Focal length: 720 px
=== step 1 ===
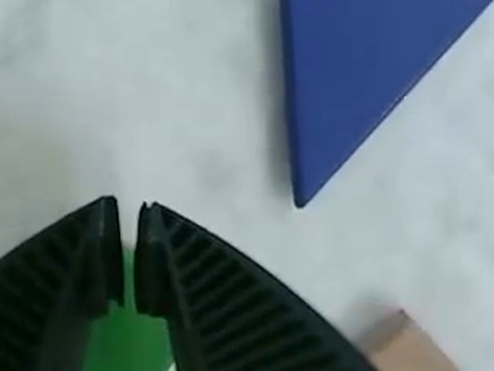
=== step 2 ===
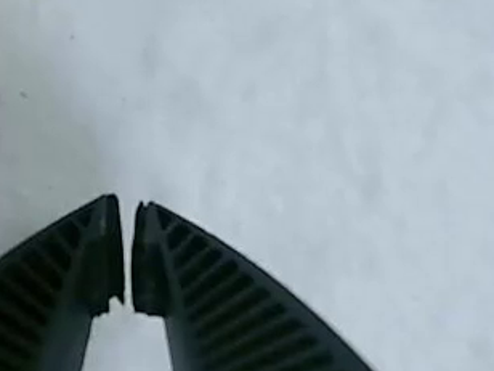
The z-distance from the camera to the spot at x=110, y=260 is 11.6 cm.
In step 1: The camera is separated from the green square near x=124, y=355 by 14.8 cm.
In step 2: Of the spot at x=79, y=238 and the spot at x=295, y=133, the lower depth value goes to the spot at x=79, y=238.
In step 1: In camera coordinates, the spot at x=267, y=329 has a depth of 9.9 cm.
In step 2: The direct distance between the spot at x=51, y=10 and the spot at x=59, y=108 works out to 1.7 cm.
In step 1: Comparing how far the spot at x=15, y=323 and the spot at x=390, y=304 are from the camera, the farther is the spot at x=390, y=304.
